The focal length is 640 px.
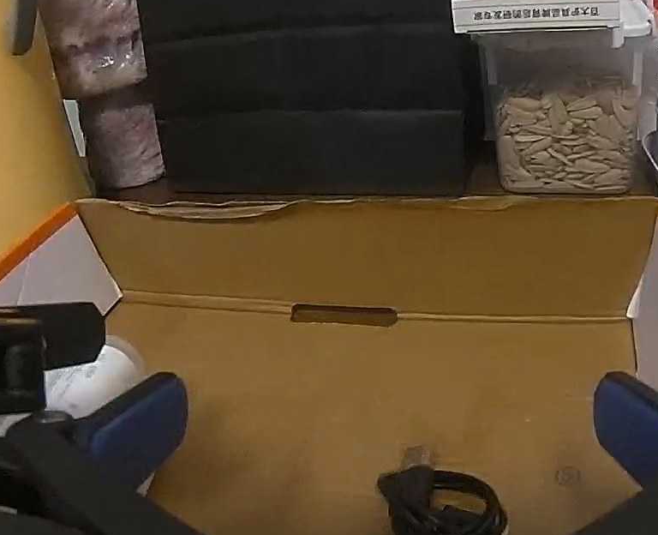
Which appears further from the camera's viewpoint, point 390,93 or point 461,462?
point 390,93

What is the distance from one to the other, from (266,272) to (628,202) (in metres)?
0.190

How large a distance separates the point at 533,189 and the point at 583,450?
0.239 meters

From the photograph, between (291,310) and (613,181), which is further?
(613,181)

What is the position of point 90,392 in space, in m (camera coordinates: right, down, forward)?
(-0.090, 0.048, 0.227)

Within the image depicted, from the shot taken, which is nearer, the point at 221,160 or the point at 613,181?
the point at 613,181

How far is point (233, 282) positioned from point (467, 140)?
0.194m

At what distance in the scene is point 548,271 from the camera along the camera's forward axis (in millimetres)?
294

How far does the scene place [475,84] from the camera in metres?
0.428

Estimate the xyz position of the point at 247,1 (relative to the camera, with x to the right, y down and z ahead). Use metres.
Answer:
(-0.063, -0.192, 0.437)

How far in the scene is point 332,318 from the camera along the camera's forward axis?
0.341 m

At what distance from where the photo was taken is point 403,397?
0.285 meters

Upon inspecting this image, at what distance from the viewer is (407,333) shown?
322 millimetres

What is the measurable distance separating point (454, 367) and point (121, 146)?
381 millimetres

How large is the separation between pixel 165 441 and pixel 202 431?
17.0cm

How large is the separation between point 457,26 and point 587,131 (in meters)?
0.122

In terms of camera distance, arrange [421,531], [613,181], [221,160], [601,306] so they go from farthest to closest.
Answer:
[221,160] → [613,181] → [601,306] → [421,531]

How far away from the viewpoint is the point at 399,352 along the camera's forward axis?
31.2cm

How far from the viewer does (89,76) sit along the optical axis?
19.48 inches

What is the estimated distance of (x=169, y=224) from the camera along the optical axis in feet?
1.149

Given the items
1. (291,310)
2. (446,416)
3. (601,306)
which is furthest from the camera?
(291,310)

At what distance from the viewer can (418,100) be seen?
0.428m

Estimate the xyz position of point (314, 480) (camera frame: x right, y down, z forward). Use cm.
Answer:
(-0.7, 8.8, 25.5)
